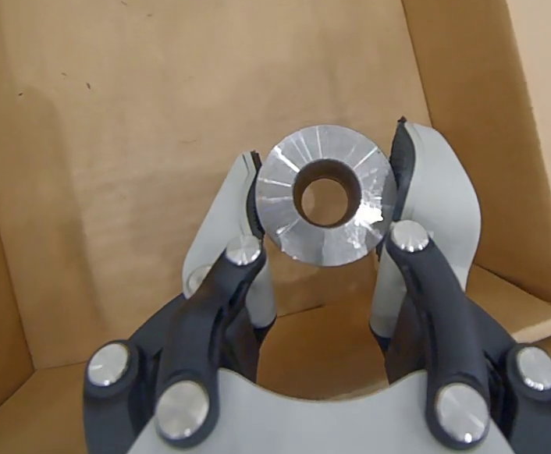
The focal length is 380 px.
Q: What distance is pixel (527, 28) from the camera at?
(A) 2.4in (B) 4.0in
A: B
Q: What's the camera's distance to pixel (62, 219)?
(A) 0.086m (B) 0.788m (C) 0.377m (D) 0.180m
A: D
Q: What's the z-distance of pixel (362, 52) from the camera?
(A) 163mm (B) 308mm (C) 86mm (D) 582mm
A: A
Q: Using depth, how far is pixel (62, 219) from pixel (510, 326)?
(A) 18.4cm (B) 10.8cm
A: A
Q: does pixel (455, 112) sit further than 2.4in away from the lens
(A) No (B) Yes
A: B
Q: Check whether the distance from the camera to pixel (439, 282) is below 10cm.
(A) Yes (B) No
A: A
